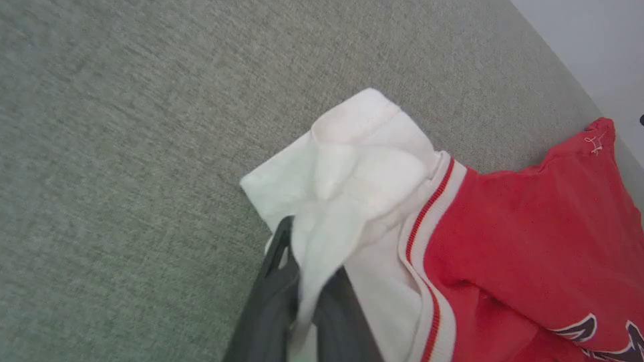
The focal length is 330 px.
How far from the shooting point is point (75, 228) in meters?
0.09

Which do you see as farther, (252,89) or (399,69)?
(399,69)

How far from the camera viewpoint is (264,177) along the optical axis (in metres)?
0.12

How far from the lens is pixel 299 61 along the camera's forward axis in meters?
0.14

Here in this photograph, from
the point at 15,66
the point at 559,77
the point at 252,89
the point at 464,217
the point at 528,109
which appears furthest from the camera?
the point at 559,77

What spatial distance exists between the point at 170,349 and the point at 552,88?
33.3cm

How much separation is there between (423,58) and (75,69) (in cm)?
16.0

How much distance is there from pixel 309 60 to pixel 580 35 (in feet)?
1.83

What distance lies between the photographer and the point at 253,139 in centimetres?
12.3

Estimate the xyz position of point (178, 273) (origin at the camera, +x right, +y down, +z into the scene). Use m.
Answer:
(-0.046, 0.030, 0.105)

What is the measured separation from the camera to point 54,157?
93 millimetres

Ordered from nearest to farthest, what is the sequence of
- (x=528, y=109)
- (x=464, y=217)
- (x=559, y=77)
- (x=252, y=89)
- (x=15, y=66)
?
1. (x=15, y=66)
2. (x=252, y=89)
3. (x=464, y=217)
4. (x=528, y=109)
5. (x=559, y=77)

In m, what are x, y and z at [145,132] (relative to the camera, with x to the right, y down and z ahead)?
(-0.057, -0.016, 0.106)

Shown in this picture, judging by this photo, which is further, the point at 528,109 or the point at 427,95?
the point at 528,109

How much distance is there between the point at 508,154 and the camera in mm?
204

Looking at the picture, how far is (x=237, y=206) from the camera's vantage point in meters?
0.12

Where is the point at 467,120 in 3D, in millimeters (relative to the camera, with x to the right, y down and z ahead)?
(83, -34, 190)

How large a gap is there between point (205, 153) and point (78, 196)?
3.9 cm

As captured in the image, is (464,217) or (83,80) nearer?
(83,80)

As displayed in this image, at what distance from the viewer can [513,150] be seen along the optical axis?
20.9 cm

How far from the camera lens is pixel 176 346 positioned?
0.10m

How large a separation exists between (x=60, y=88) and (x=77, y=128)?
13 millimetres
